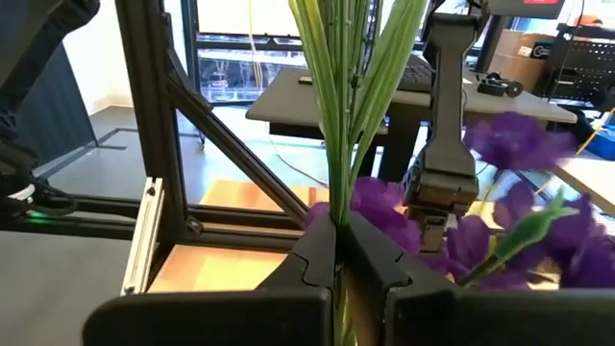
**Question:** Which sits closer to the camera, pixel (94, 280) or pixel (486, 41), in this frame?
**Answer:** pixel (486, 41)

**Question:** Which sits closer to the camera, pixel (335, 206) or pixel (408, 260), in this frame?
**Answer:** pixel (408, 260)

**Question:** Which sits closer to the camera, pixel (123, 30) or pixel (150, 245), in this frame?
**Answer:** pixel (123, 30)

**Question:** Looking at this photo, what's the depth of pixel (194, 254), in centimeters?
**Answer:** 42.7

